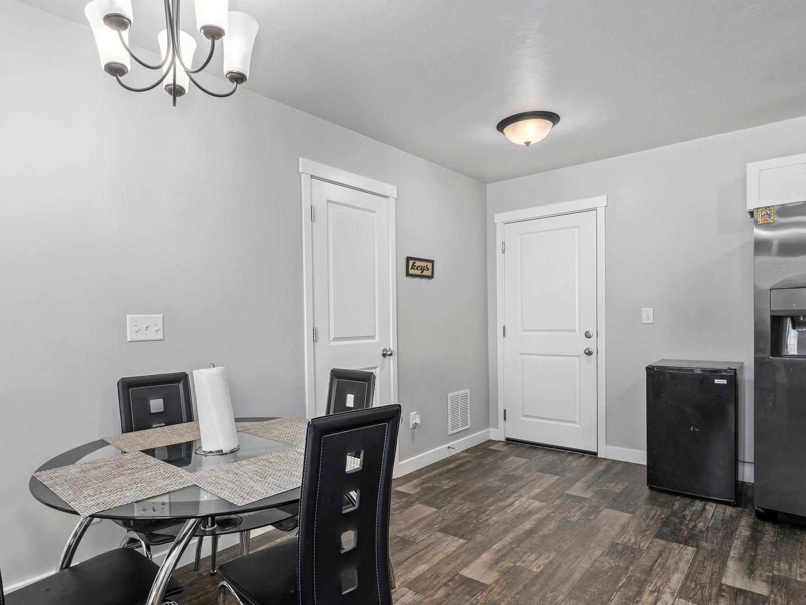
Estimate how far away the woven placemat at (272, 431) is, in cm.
200.0
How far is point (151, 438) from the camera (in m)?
1.896
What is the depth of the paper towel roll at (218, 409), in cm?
163.3
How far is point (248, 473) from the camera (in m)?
1.409
